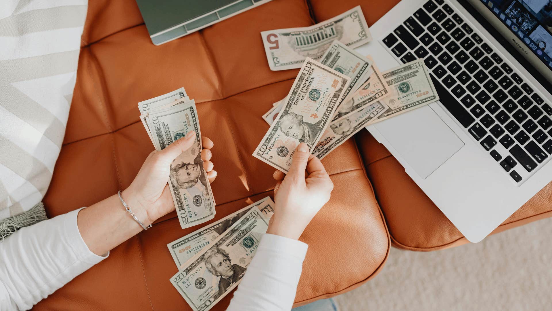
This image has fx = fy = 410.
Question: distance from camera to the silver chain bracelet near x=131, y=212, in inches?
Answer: Approximately 22 in.

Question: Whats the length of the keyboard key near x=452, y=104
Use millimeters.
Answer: Around 86 mm, longest side.

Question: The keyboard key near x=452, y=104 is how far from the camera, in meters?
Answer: 0.58 m or so.

